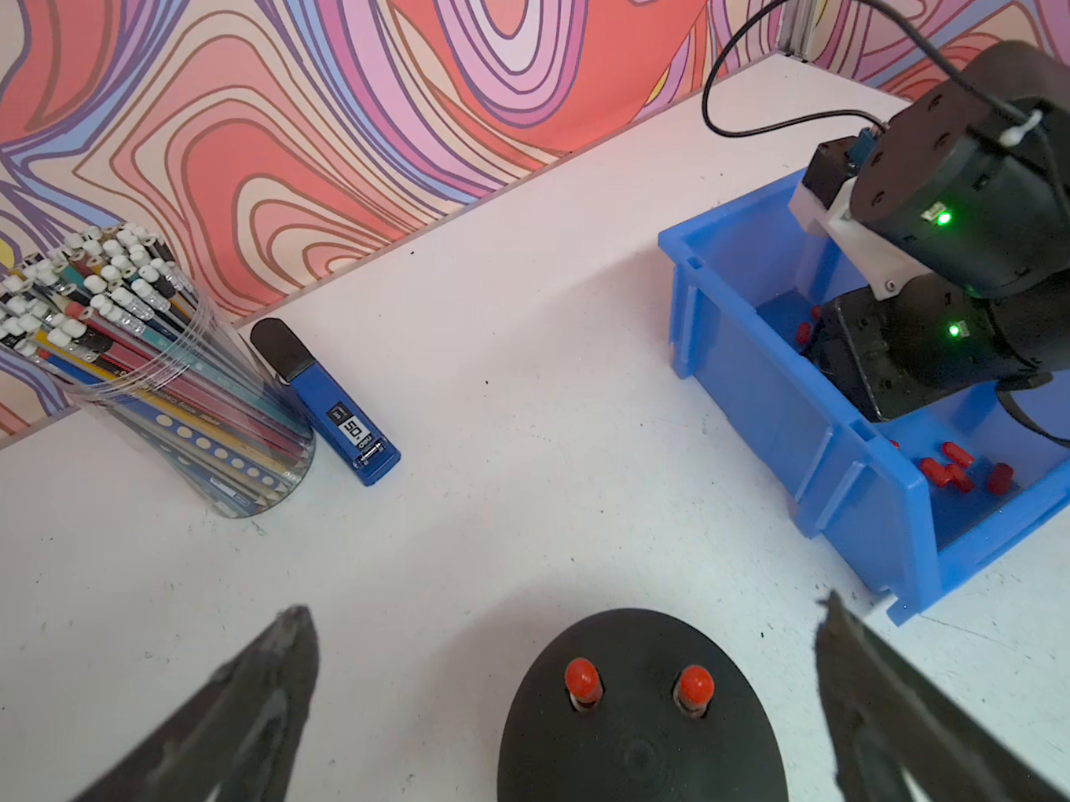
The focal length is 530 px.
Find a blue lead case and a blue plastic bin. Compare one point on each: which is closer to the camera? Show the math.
Blue lead case: at (333, 412), depth: about 38.5 cm
Blue plastic bin: at (914, 536), depth: about 24.6 cm
Depths: 24.6 < 38.5
Closer: blue plastic bin
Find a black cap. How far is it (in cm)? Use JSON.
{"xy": [276, 340], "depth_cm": 41.4}
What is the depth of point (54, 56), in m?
0.375
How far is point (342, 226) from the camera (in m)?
0.561
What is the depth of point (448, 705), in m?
0.300
